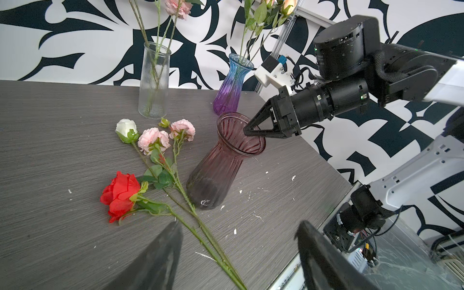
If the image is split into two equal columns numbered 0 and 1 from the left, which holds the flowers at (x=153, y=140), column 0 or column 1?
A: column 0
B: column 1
A
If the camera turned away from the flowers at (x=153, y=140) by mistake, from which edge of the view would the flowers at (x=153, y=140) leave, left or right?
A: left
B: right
A
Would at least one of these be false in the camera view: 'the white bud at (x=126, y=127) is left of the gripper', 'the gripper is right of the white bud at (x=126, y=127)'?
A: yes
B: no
B
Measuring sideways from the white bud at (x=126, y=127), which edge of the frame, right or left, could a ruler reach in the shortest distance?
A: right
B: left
B
